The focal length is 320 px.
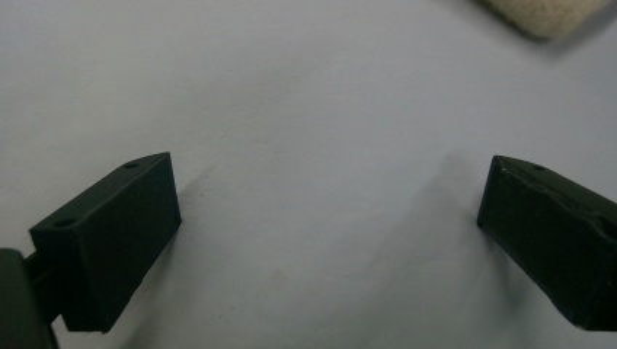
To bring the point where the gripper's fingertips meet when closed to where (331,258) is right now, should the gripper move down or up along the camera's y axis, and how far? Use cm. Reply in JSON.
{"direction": "down", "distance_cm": 2.2}

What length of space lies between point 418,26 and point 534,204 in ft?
0.313

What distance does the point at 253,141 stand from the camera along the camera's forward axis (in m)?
0.108

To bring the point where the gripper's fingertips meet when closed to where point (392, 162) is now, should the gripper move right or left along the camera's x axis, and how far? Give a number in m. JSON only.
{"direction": "right", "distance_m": 0.018}

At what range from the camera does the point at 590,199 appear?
0.063 m

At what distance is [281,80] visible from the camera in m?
0.120

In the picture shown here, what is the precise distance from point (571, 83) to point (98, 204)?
0.163 metres

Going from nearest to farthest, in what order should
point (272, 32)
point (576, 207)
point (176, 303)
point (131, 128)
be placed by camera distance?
point (576, 207), point (176, 303), point (131, 128), point (272, 32)

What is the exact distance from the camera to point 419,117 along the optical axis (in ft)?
0.376

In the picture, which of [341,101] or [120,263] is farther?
[341,101]

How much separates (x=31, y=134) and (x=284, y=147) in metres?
0.086

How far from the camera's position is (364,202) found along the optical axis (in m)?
0.100

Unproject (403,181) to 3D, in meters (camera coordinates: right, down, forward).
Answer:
(0.031, 0.002, 0.104)

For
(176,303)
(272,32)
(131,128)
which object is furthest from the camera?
(272,32)

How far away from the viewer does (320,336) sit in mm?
84

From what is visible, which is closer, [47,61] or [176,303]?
[176,303]

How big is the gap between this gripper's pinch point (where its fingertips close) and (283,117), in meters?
0.029

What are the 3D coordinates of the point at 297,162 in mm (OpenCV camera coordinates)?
(-4, -4, 105)

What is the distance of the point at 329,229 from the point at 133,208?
0.053 meters

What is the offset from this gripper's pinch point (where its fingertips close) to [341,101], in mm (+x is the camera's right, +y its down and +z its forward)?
(2, -29, 5)

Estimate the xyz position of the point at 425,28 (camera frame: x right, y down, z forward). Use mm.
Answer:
(50, -63, 134)

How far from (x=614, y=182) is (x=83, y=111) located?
18.5cm

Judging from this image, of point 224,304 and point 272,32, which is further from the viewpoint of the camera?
point 272,32

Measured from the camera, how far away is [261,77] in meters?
0.120

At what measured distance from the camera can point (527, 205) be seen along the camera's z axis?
2.80 inches

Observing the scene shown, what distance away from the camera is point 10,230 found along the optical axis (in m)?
0.093

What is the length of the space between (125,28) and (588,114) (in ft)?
0.603
